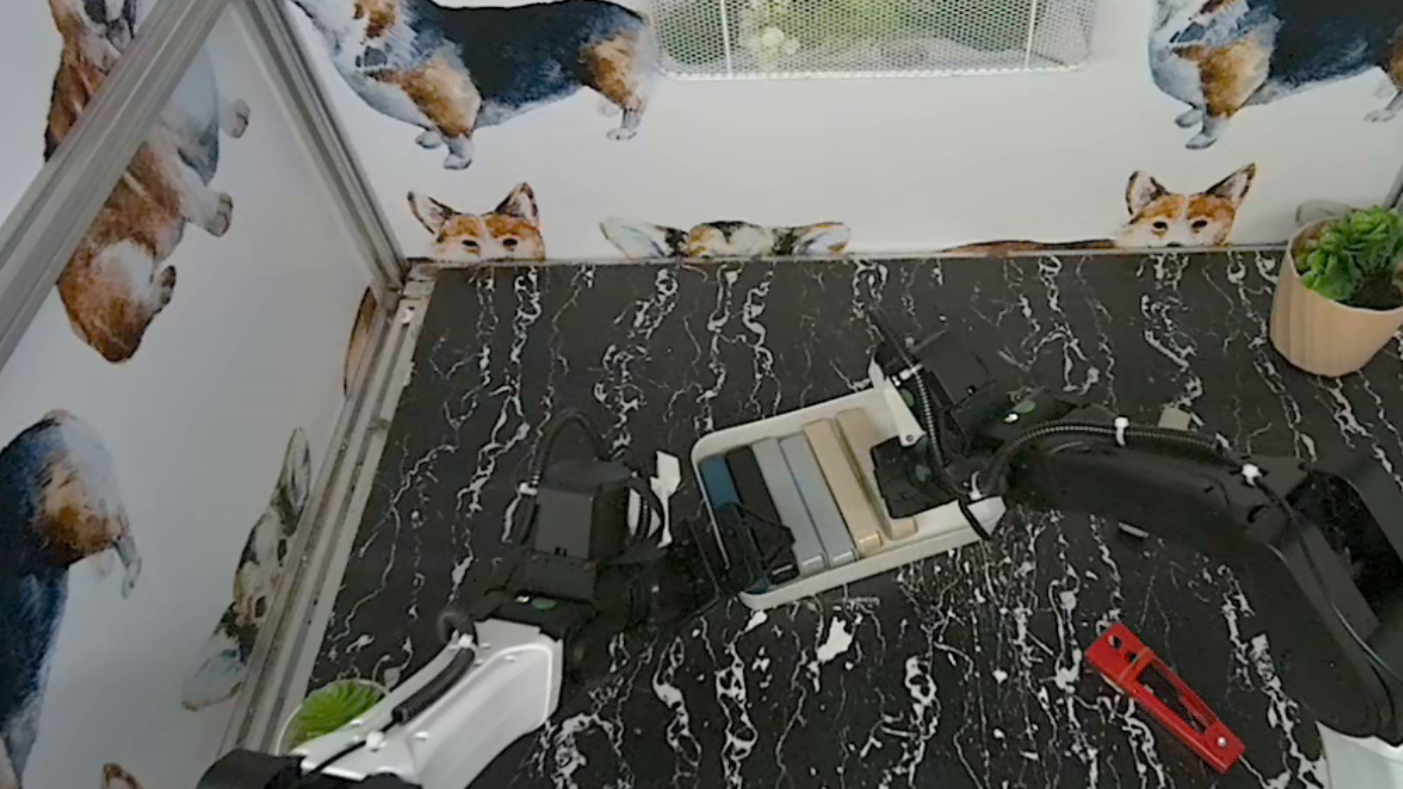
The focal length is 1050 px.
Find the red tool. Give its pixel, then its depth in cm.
(1117, 655), 91.3 cm
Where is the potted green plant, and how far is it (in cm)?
(1350, 282), 103.2 cm
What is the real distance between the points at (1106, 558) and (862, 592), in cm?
23.3
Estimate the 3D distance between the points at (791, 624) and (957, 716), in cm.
16.8
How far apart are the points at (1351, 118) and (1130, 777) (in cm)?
74.4
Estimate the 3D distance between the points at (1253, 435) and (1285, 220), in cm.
32.4
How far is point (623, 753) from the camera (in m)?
0.876
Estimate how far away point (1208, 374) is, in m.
1.132
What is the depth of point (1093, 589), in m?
0.969
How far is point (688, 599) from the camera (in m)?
0.793
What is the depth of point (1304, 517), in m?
0.571
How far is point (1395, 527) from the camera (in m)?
0.553
